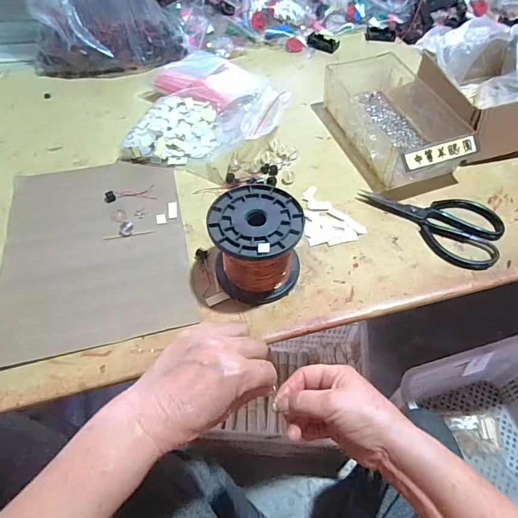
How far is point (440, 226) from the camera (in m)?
0.51
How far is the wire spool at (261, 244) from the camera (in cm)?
42.7
